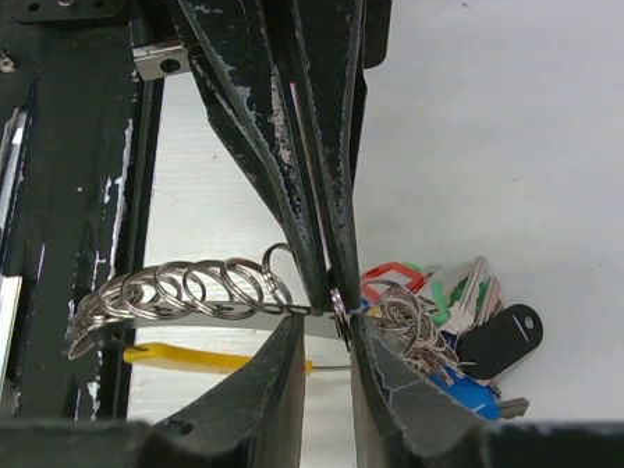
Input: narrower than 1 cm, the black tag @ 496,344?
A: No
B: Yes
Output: A
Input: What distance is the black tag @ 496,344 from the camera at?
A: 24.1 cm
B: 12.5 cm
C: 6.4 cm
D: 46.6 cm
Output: A
